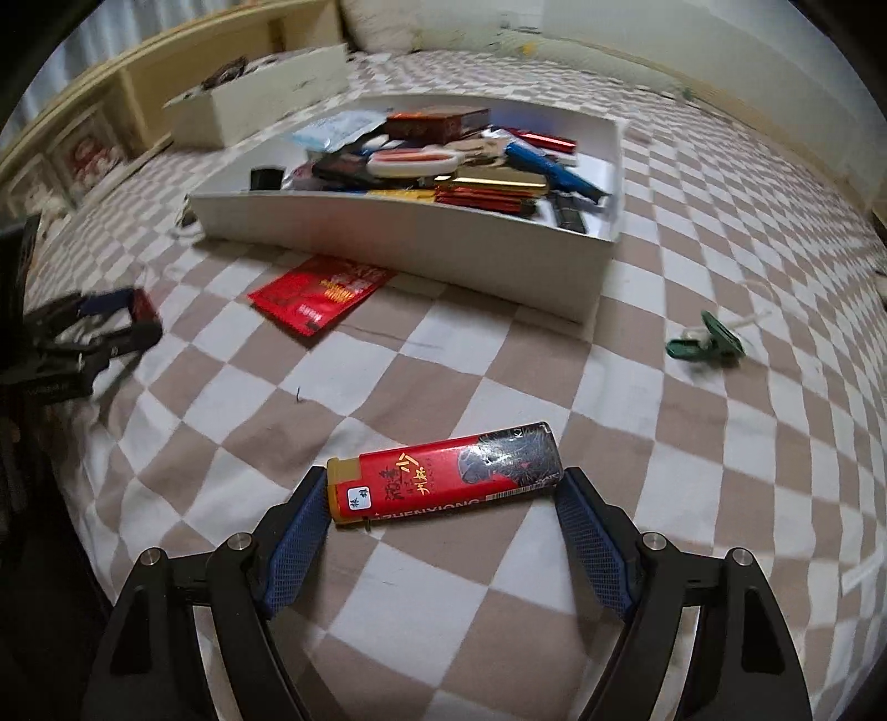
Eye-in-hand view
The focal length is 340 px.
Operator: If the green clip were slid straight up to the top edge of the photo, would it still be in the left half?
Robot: No
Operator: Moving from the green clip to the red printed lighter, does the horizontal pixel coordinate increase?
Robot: No
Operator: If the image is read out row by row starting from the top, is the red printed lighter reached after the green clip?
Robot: Yes
